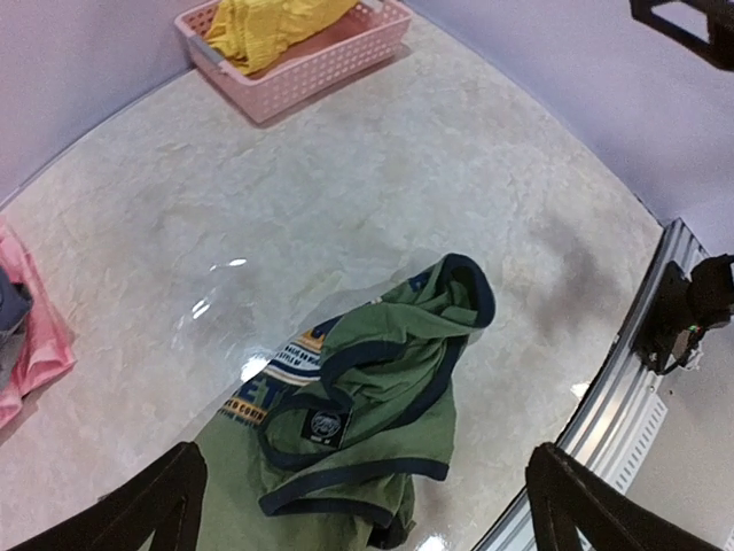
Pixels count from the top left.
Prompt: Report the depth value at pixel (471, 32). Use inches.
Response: It's about 24.0 inches away.

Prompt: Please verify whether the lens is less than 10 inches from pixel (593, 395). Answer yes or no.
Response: No.

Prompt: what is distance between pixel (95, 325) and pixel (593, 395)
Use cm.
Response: Approximately 58.9 centimetres.

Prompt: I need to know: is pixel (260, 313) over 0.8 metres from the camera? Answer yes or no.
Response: No.

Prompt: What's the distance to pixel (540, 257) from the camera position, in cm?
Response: Its depth is about 46.9 centimetres.

